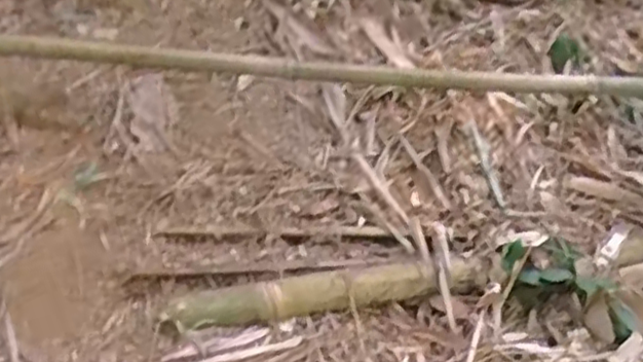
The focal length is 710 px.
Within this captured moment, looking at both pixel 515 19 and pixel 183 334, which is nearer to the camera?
pixel 183 334

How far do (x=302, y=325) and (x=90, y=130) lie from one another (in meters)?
0.602

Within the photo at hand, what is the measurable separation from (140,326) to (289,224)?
0.288 m

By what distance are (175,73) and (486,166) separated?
613 mm

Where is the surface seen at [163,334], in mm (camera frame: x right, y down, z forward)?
(-237, 231, 1069)

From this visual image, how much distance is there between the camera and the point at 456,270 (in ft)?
3.898

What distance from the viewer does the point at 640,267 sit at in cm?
126.3

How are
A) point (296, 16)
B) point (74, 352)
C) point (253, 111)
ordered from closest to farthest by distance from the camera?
point (74, 352) < point (253, 111) < point (296, 16)

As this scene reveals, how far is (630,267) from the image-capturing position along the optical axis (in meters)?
1.260

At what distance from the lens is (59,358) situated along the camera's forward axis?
1017mm

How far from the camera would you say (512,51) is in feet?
5.011

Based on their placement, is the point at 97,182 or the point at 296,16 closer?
the point at 97,182

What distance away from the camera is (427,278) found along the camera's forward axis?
1.176 m

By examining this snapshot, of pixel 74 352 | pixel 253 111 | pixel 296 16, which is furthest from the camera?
pixel 296 16

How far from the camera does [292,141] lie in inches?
52.23

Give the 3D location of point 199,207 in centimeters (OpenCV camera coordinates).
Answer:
(-20.4, 4.4, 119.1)

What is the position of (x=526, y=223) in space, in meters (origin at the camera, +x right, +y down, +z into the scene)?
(0.360, 0.075, 1.243)

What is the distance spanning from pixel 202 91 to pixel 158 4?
199 mm

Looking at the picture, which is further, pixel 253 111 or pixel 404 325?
pixel 253 111

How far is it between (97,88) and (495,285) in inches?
33.01

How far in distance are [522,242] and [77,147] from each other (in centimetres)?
81.1

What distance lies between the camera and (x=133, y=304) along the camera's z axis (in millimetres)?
1076

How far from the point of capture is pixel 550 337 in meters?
1.192
